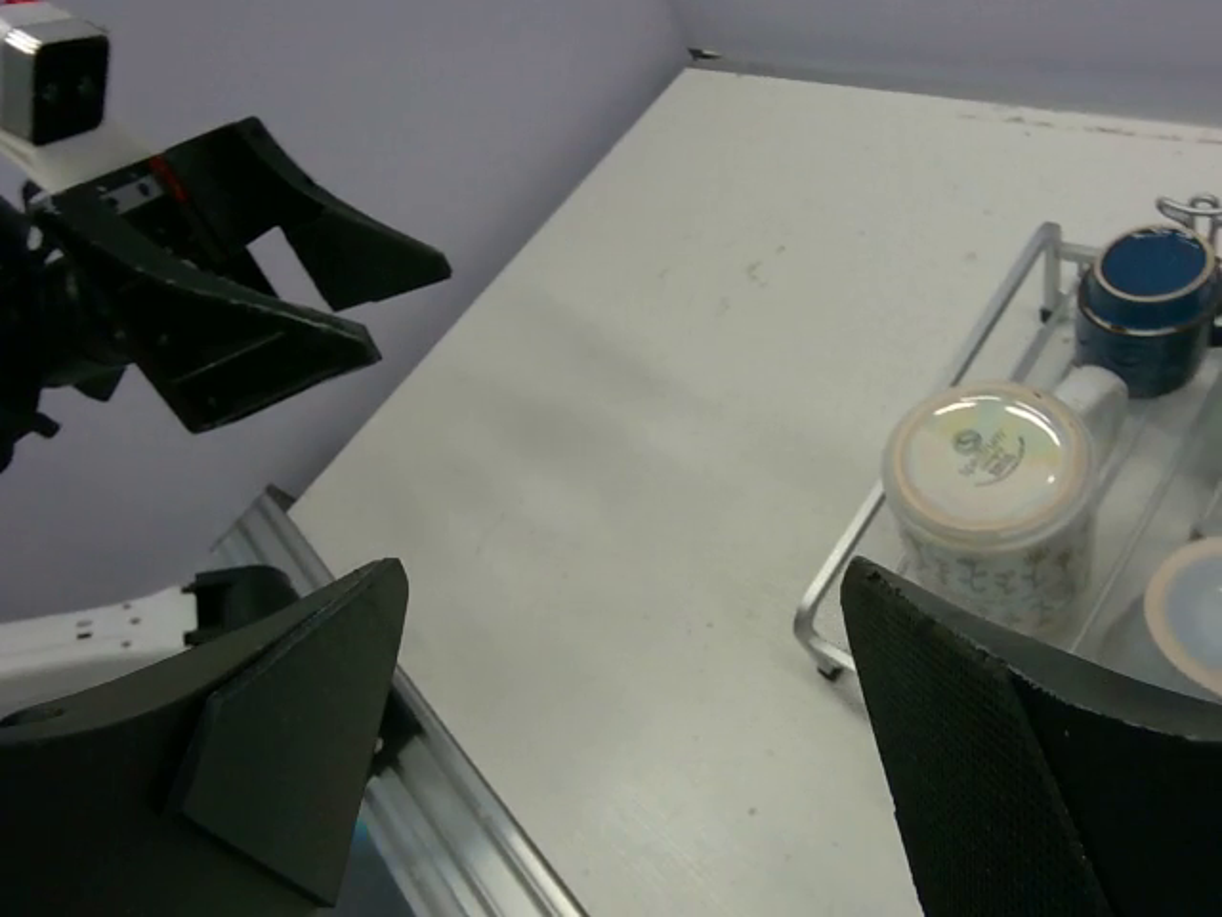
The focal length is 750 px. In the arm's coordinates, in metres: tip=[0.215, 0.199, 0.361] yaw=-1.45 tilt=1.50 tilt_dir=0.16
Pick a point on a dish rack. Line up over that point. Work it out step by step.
Dish rack: at (1159, 495)
Where the gripper would land: (913, 832)
Gap right in the picture ≈ 0.175 m
Gap up in the picture ≈ 0.162 m
Picture right, in the arm's axes = (cos(yaw), sin(yaw)) = (cos(-1.45), sin(-1.45)) = (0.121, -0.993)
Picture up, in the arm's axes = (-sin(yaw), cos(yaw)) = (0.993, 0.121)
Move = gap right × picture right + gap up × picture up = 0.175 × (0.121, -0.993) + 0.162 × (0.993, 0.121) = (0.182, -0.154) m
Target = tip + move = (0.215, 0.199) + (0.182, -0.154) = (0.397, 0.045) m
Length of the move = √(0.182² + (-0.154)²) = 0.238 m
Lined up before moving (within 0.02 m)? 0.238 ≥ 0.02, so no
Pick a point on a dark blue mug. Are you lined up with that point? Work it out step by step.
Dark blue mug: at (1148, 295)
Where the gripper would land: (913, 832)
Gap right in the picture ≈ 0.178 m
Gap up in the picture ≈ 0.209 m
Picture right, in the arm's axes = (cos(yaw), sin(yaw)) = (cos(-1.45), sin(-1.45)) = (0.121, -0.993)
Picture up, in the arm's axes = (-sin(yaw), cos(yaw)) = (0.993, 0.121)
Move = gap right × picture right + gap up × picture up = 0.178 × (0.121, -0.993) + 0.209 × (0.993, 0.121) = (0.229, -0.151) m
Target = tip + move = (0.215, 0.199) + (0.229, -0.151) = (0.444, 0.048) m
Length of the move = √(0.229² + (-0.151)²) = 0.274 m
Lined up (within 0.02 m)? 0.274 ≥ 0.02, so no
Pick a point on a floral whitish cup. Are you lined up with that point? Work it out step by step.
Floral whitish cup: at (990, 467)
Where the gripper would land: (913, 832)
Gap right in the picture ≈ 0.083 m
Gap up in the picture ≈ 0.115 m
Picture right, in the arm's axes = (cos(yaw), sin(yaw)) = (cos(-1.45), sin(-1.45)) = (0.121, -0.993)
Picture up, in the arm's axes = (-sin(yaw), cos(yaw)) = (0.993, 0.121)
Move = gap right × picture right + gap up × picture up = 0.083 × (0.121, -0.993) + 0.115 × (0.993, 0.121) = (0.124, -0.069) m
Target = tip + move = (0.215, 0.199) + (0.124, -0.069) = (0.339, 0.130) m
Length of the move = √(0.124² + (-0.069)²) = 0.142 m
Lined up (within 0.02 m)? 0.142 ≥ 0.02, so no
